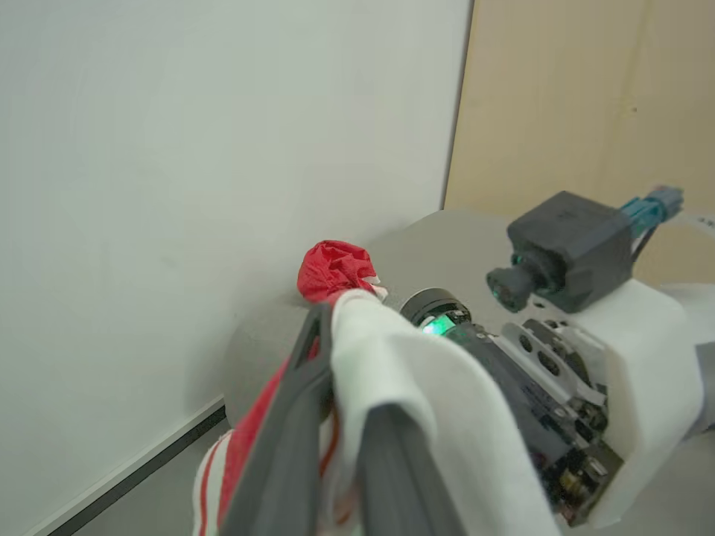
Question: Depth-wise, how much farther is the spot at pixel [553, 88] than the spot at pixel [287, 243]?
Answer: about 42.3cm

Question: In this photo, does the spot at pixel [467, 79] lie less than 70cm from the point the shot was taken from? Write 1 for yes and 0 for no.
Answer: 0

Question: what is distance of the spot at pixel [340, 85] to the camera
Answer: about 95.3cm

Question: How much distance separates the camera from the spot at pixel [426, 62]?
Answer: about 133.5cm

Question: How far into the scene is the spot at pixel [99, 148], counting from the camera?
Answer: about 50.2cm

